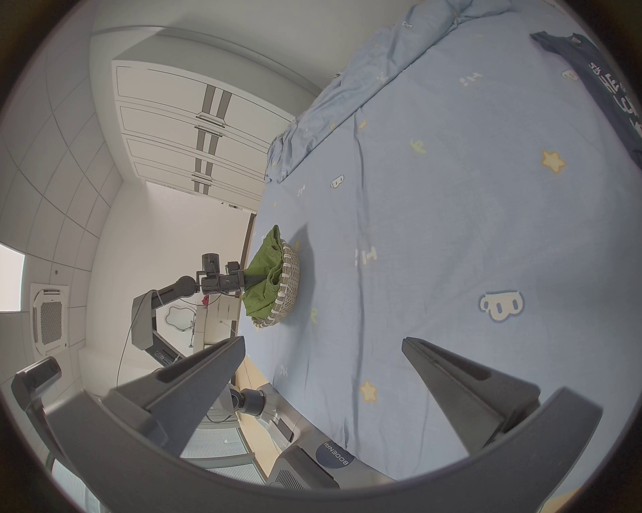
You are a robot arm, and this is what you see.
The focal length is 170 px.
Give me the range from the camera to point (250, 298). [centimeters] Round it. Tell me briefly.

Point (250, 298) appears at a camera distance of 53 cm.

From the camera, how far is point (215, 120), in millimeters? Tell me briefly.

Point (215, 120) lies at roughly 958 mm from the camera.

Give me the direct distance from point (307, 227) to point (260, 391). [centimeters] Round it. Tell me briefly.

The straight-line distance between point (307, 227) and point (260, 391) is 57 cm.

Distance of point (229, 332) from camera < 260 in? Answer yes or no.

Yes.

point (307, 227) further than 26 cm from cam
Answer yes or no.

Yes.

